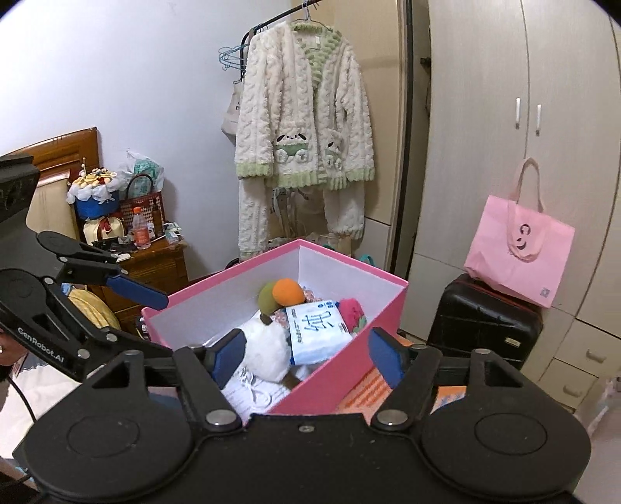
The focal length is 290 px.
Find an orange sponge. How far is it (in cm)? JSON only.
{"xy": [287, 293], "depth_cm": 40.7}
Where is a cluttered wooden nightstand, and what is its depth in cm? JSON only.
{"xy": [158, 266], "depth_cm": 106.5}
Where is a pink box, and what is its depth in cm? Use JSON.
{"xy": [205, 310], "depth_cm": 37.9}
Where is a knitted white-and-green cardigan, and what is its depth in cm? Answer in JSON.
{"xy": [305, 123], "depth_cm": 90.9}
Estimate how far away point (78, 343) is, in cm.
11.6
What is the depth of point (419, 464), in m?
0.040
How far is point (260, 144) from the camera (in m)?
0.864
